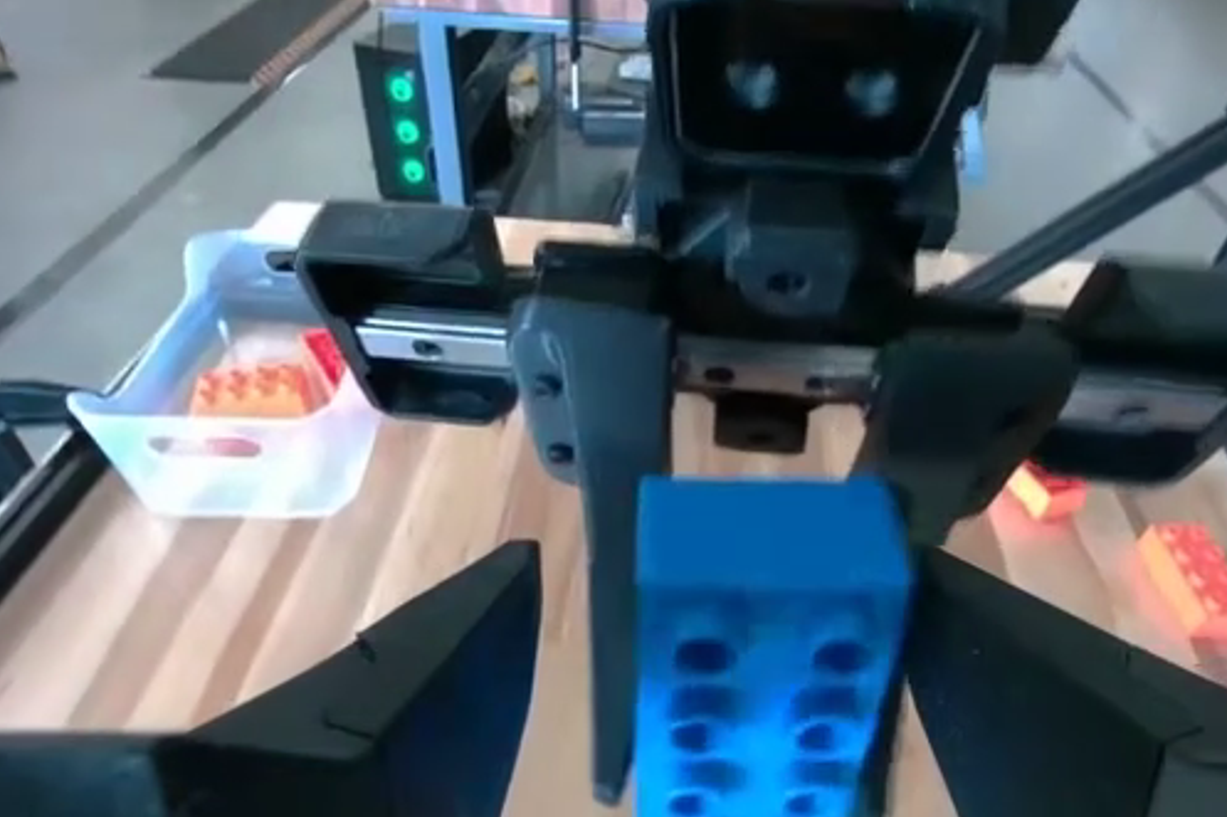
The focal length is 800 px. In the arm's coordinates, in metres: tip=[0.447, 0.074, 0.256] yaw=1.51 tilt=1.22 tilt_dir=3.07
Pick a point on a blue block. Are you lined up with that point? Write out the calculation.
Blue block: pixel (776, 581)
Where the gripper would land, going straight down: (731, 583)
Error right in the picture ≈ 0.003 m
Error up in the picture ≈ -0.014 m
Picture right, in the arm's axes = (cos(yaw), sin(yaw)) = (cos(1.51), sin(1.51)) = (0.061, 0.998)
Picture up, in the arm's axes = (-sin(yaw), cos(yaw)) = (-0.998, 0.061)
Move = error right × picture right + error up × picture up = 0.003 × (0.061, 0.998) + (-0.014) × (-0.998, 0.061) = (0.014, 0.002) m
Target = tip + move = (0.447, 0.074) + (0.014, 0.002) = (0.461, 0.076) m
Distance to move = √(0.014² + 0.002²) = 0.014 m
Lined up (within 0.02 m)? 0.014 < 0.02, so yes
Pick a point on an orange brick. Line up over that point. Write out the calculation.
Orange brick: pixel (1191, 573)
Where the gripper would land, going straight down: (731, 583)
Error right in the picture ≈ 0.292 m
Error up in the picture ≈ 0.219 m
Picture right, in the arm's axes = (cos(yaw), sin(yaw)) = (cos(1.51), sin(1.51)) = (0.061, 0.998)
Picture up, in the arm's axes = (-sin(yaw), cos(yaw)) = (-0.998, 0.061)
Move = error right × picture right + error up × picture up = 0.292 × (0.061, 0.998) + 0.219 × (-0.998, 0.061) = (-0.201, 0.305) m
Target = tip + move = (0.447, 0.074) + (-0.201, 0.305) = (0.246, 0.379) m
Distance to move = √((-0.201)² + 0.305²) = 0.365 m
Already lined up (within 0.02 m)? 0.365 ≥ 0.02, so no
